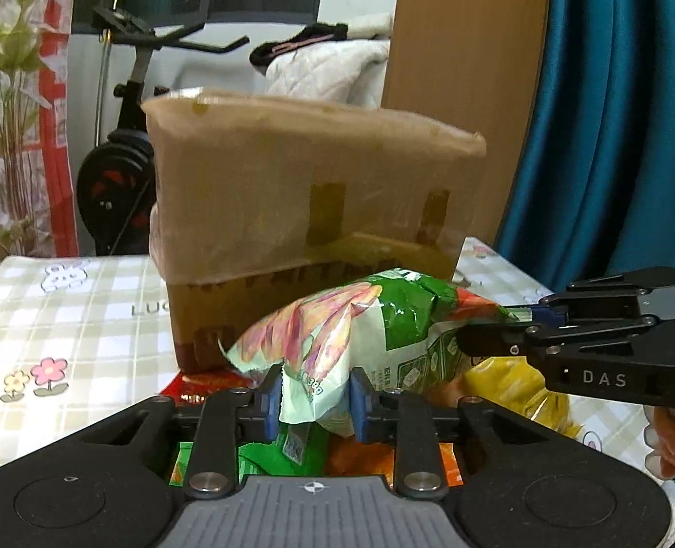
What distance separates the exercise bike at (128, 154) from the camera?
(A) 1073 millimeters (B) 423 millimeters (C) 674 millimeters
A
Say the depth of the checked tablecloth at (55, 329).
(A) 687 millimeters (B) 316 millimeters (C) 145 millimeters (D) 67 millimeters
B
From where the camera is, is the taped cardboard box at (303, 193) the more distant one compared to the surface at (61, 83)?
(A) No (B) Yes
A
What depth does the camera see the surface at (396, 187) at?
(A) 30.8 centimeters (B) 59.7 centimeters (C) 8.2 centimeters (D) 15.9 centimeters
A
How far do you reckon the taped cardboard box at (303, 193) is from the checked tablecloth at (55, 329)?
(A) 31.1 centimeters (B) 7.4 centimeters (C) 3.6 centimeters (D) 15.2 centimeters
A
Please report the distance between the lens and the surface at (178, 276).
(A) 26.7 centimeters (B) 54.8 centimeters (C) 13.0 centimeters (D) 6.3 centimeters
A
